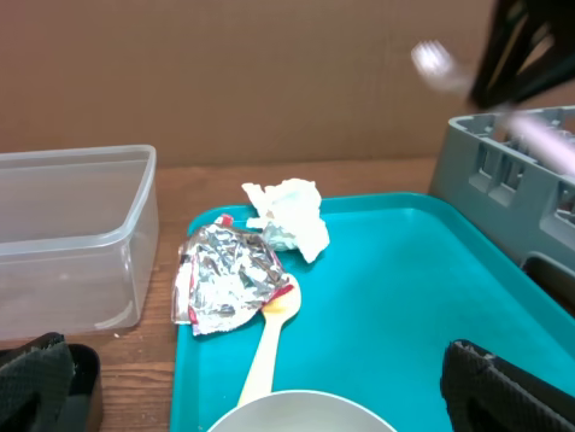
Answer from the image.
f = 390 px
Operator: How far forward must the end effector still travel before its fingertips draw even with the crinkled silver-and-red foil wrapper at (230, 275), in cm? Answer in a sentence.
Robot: The fingertips would draw even with the crinkled silver-and-red foil wrapper at (230, 275) after a forward move of 19.3 centimetres.
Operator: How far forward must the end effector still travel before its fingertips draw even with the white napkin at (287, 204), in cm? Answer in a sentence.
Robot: The fingertips would draw even with the white napkin at (287, 204) after a forward move of 28.1 centimetres.
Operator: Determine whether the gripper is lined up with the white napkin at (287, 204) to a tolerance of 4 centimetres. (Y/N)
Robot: N
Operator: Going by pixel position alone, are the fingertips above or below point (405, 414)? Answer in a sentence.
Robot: The fingertips appear above point (405, 414) in the picture.
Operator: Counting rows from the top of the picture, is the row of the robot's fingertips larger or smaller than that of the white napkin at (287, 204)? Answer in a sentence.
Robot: The row number is larger for the robot's fingertips.
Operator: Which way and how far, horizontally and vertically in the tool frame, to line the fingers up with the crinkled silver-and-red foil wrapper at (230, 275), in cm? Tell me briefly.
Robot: Go 2.2 centimetres left and 11.0 centimetres down.
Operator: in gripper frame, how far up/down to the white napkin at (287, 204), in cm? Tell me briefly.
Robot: Go 8.7 centimetres down.
